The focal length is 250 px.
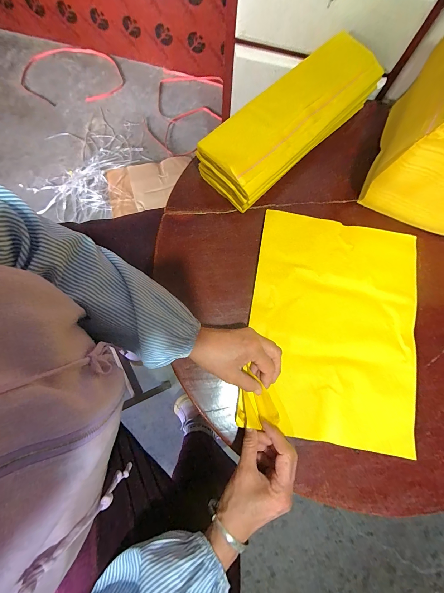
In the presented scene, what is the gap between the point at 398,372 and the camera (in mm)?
388

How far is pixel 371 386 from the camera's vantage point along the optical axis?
38.3cm

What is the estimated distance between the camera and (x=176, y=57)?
1100 mm

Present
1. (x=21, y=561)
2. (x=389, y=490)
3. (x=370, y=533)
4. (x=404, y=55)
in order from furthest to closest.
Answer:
(x=370, y=533)
(x=404, y=55)
(x=389, y=490)
(x=21, y=561)

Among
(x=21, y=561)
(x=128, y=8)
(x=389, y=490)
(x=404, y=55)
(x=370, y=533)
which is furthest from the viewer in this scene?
(x=128, y=8)

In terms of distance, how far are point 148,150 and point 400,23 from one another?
0.899 meters

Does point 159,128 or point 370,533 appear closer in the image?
point 370,533

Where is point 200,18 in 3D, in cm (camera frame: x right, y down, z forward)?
(-8.2, -107.1, 95.7)

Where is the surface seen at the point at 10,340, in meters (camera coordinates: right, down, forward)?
(-0.154, 0.032, 0.181)

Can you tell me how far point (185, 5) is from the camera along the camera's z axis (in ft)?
3.066

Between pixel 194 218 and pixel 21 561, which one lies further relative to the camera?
pixel 194 218

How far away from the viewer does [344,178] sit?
0.481 m

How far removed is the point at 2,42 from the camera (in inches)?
46.00

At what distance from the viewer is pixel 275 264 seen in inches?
16.64

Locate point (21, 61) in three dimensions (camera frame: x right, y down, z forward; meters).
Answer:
(-0.955, -1.117, 1.181)

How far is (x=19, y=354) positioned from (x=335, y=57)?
0.615 metres

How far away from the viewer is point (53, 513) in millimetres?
182

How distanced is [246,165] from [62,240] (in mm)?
283

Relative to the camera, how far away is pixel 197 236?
1.439 ft

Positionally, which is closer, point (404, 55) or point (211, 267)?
point (211, 267)

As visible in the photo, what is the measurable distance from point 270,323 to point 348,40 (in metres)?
0.520

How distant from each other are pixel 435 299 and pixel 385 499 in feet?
1.084

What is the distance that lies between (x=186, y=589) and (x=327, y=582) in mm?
866
